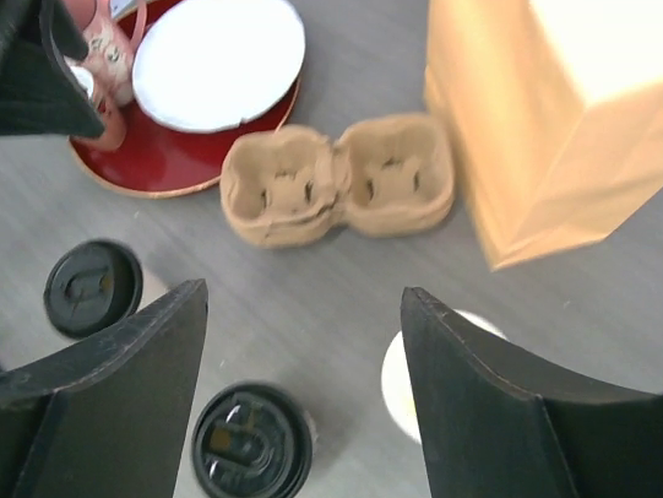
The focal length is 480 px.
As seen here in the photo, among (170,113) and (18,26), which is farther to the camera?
(170,113)

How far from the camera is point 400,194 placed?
0.476 meters

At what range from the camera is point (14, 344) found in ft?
1.684

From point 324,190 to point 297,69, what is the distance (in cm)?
17.1

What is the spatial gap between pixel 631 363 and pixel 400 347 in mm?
236

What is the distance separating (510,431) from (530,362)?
0.020 meters

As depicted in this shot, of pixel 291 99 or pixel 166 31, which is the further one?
pixel 166 31

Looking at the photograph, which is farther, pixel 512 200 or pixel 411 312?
pixel 512 200

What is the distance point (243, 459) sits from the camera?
1.082ft

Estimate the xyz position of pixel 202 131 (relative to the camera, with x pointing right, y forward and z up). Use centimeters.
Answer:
(-14.0, 51.4, 12.8)

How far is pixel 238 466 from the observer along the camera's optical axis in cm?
32.9

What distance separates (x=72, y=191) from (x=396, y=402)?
1.530ft

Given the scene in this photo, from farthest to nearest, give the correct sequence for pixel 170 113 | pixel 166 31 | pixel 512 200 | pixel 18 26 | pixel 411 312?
pixel 166 31, pixel 170 113, pixel 512 200, pixel 18 26, pixel 411 312

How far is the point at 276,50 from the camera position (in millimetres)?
552

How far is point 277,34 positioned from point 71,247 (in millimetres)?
346

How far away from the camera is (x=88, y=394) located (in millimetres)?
70

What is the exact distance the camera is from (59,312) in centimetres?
38.6

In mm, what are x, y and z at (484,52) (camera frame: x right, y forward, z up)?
(102, 319, 131)

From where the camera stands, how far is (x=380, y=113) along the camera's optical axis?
21.41 inches

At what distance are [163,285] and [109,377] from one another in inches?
18.06

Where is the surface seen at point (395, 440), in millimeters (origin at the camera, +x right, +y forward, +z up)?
(57, 433, -171)

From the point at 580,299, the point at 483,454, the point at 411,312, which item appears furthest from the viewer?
the point at 580,299

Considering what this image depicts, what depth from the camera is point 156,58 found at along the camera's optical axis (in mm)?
567
